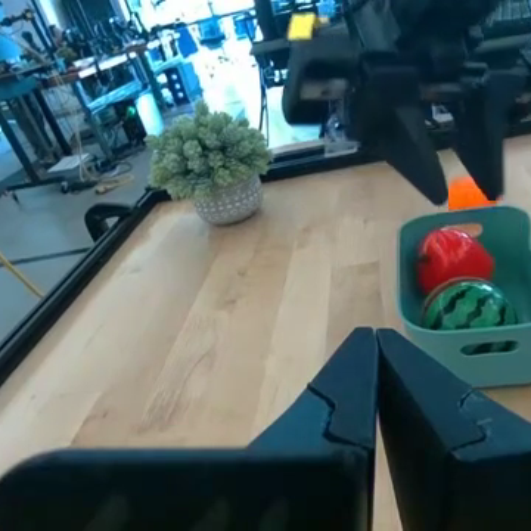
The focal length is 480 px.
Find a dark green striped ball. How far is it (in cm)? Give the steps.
Position in the image: (466, 304)
Edges: (425, 307), (506, 300)
Size in the image = √((506 - 425)² + (307 - 300)²) = 81 px
Actual size ≈ 5.0 cm
Distance = focal length × actual size / size in the image = 480 × 5.0 / 81 = 29.6 cm
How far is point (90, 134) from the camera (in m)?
4.05
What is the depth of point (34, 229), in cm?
326.1
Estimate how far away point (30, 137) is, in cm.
378.6
